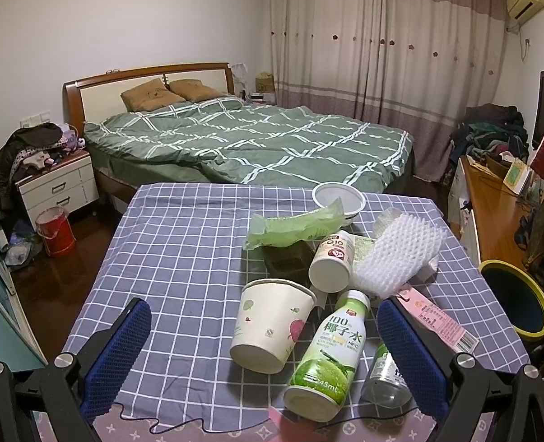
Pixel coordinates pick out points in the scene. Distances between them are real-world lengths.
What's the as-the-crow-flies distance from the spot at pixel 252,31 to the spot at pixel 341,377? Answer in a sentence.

The segment joining the spot at pixel 252,31 and the spot at pixel 341,377 has a length of 389.5 cm.

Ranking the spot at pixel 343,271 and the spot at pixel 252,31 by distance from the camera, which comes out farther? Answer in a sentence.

When the spot at pixel 343,271 and the spot at pixel 252,31 are compared by camera distance, the farther is the spot at pixel 252,31.

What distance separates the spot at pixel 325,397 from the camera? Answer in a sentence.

The image puts the spot at pixel 325,397 at a depth of 18.3 cm.

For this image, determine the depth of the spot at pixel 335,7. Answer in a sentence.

The z-distance from the camera to the spot at pixel 335,7 is 253.8 cm.

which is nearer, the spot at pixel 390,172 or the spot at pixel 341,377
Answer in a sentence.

Checking the spot at pixel 390,172 against the spot at pixel 341,377, the one with less depth is the spot at pixel 341,377.

